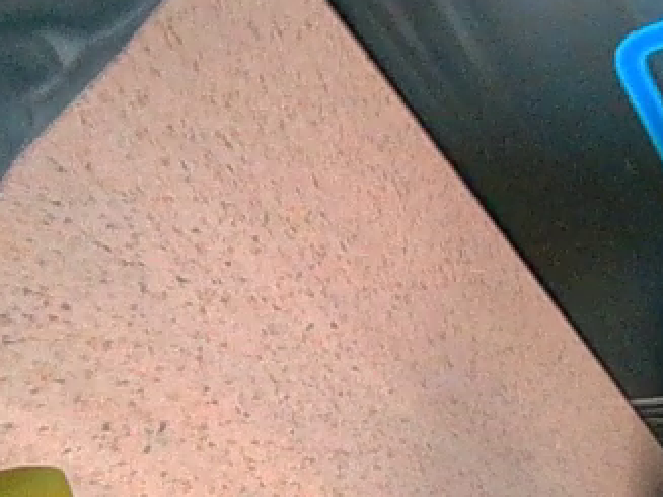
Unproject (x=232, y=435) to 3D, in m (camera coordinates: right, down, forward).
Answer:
(-0.045, 0.088, 0.385)

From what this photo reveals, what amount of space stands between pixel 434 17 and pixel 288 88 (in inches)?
4.03

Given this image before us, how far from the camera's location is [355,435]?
0.45 m

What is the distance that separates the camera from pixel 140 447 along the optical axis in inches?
13.82

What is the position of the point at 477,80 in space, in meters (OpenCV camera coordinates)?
(0.094, -0.108, 0.496)

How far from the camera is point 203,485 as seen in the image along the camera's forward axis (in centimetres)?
37.1

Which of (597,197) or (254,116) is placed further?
(597,197)

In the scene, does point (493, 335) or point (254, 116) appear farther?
point (493, 335)

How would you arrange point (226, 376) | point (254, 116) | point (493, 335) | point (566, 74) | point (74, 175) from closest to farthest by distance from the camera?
point (74, 175) → point (226, 376) → point (254, 116) → point (566, 74) → point (493, 335)

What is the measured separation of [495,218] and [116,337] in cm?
32.7

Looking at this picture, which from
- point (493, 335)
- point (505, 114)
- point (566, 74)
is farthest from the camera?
point (493, 335)

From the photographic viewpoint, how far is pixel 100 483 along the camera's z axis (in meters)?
0.34

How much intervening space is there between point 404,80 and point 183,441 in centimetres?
27.2

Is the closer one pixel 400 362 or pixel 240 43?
pixel 240 43

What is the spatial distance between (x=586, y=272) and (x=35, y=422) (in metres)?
0.42

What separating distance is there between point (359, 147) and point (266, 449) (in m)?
0.19

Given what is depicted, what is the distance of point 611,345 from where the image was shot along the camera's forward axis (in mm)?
662

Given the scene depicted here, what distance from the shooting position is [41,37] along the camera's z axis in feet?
0.99

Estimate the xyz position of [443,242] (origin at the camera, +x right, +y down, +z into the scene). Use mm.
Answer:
(77, -4, 535)

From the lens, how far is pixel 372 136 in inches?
19.50

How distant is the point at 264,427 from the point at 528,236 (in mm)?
282

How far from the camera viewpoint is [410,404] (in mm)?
485

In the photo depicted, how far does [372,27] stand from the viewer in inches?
19.49
